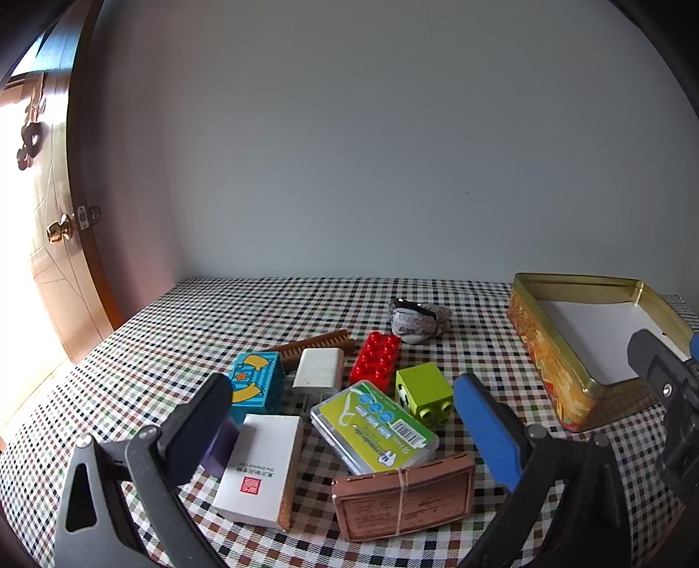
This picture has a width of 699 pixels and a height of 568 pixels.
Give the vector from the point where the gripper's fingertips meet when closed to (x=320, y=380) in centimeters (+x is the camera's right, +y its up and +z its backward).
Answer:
(-1.6, -2.9, -6.8)

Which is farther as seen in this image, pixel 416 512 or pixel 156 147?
pixel 156 147

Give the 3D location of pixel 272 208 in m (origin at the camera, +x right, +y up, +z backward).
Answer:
(-0.110, 0.141, -0.395)

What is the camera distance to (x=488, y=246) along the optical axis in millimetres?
340

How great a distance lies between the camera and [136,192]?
43.9 cm

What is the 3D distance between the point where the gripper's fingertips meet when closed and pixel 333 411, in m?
0.056

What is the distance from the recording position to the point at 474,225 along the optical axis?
1.091 feet

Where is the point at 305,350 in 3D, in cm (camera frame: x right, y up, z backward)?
(-3.3, -4.7, -23.3)

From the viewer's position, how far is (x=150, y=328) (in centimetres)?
33.3

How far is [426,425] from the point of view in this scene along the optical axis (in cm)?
16.3

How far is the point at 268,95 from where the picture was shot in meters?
0.307

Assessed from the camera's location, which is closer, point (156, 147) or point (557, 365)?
point (557, 365)

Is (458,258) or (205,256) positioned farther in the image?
(205,256)

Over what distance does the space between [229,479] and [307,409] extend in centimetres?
9.0

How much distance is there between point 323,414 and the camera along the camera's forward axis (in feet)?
0.550

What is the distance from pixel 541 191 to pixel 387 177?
0.228m

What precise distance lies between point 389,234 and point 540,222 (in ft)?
0.767

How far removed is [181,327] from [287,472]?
283 millimetres

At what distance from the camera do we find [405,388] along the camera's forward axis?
0.570 ft

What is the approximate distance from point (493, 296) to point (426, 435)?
0.819 feet

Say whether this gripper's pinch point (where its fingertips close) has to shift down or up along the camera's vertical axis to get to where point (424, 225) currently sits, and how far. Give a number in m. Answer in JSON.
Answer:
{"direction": "up", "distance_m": 0.136}

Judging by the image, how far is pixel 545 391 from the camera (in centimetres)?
17.4

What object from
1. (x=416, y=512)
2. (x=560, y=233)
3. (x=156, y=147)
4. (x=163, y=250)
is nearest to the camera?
(x=416, y=512)

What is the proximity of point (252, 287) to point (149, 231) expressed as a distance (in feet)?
1.069

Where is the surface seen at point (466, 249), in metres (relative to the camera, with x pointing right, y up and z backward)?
(0.179, 0.070, -0.352)

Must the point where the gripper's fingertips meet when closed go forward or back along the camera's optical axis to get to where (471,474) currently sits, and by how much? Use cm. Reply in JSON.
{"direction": "back", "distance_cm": 2.9}

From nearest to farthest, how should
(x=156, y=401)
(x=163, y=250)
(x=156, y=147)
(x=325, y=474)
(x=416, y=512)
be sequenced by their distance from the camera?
1. (x=416, y=512)
2. (x=325, y=474)
3. (x=156, y=401)
4. (x=156, y=147)
5. (x=163, y=250)
